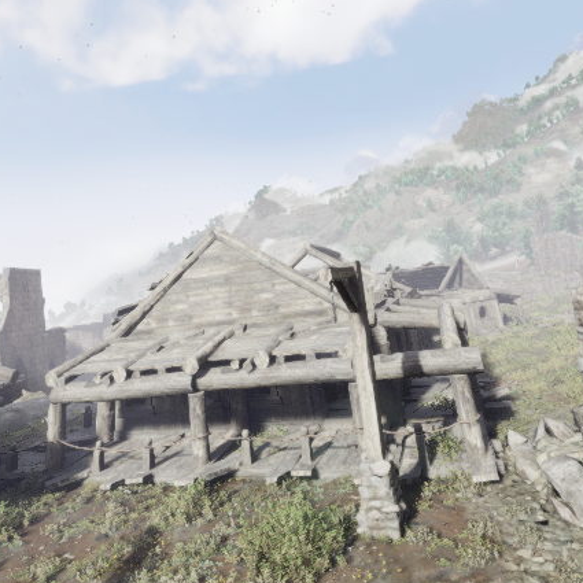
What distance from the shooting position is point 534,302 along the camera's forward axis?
41778 millimetres

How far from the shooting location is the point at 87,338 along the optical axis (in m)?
57.5

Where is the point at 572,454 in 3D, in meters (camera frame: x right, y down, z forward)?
(5.51, 3.18, 8.28)

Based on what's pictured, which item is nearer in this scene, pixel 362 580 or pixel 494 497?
pixel 362 580

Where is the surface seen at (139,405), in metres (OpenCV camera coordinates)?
(-4.79, 3.61, 15.06)

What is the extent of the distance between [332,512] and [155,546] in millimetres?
3451

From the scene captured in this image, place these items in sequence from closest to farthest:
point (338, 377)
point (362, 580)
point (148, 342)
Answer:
point (362, 580) → point (338, 377) → point (148, 342)

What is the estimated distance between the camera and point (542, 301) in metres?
41.8

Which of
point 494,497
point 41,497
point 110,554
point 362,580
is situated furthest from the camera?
point 41,497

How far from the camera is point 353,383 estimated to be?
10.4m

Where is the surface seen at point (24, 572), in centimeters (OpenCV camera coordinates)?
(-474, 503, 889)

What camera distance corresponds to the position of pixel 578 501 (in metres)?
7.07

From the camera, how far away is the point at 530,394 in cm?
1263

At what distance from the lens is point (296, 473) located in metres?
10.4

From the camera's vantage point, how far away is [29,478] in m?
12.8

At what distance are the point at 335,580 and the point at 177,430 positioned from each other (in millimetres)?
8407

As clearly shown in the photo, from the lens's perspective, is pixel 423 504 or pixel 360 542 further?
pixel 423 504

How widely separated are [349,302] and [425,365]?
324 centimetres

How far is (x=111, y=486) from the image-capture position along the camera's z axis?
11.6 m

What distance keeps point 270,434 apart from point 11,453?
7216 millimetres

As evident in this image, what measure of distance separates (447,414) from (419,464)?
2.54 metres

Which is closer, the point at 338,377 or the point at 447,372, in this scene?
the point at 447,372

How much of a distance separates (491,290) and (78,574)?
31741mm
